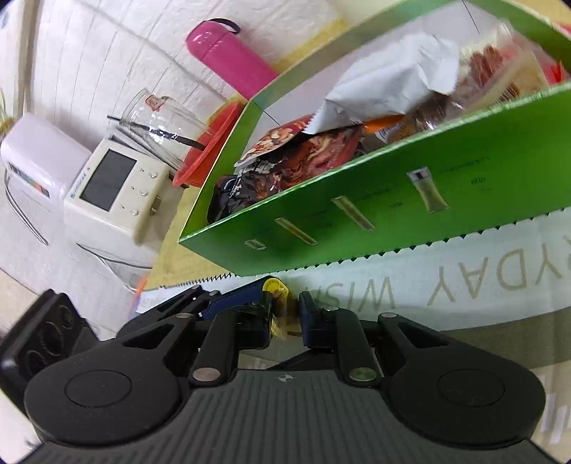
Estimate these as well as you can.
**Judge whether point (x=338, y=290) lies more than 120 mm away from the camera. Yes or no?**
Yes

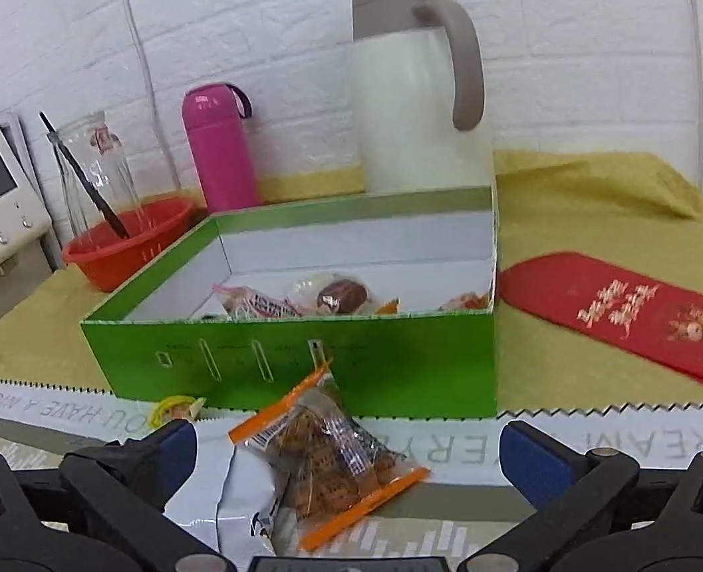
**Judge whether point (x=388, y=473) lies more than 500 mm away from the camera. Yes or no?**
No

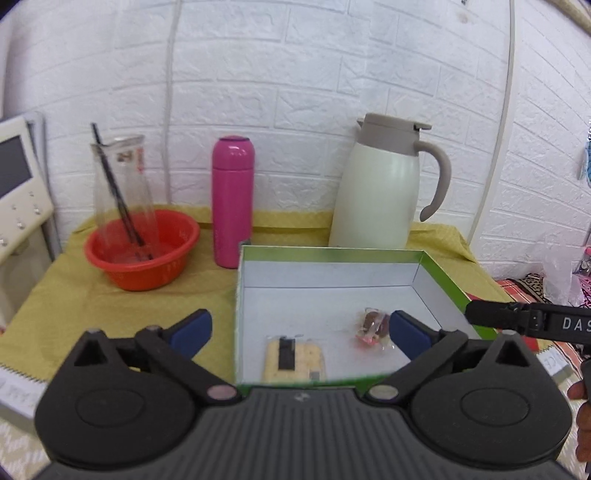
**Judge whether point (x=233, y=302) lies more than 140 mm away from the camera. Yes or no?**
Yes

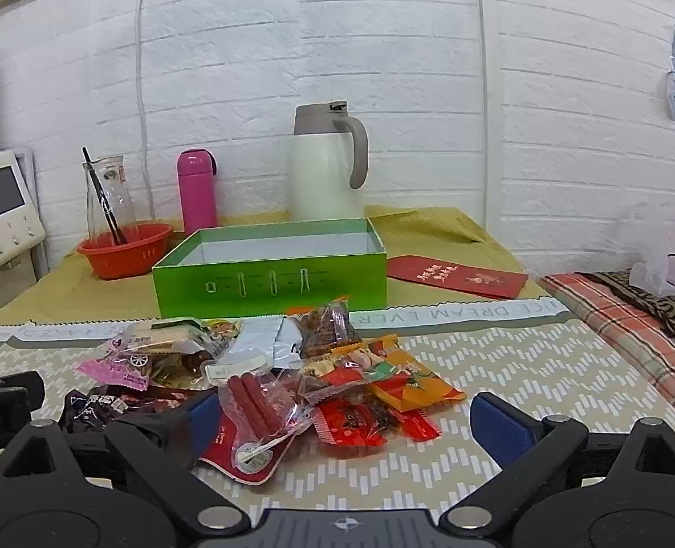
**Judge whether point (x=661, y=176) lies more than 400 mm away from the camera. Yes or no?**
Yes

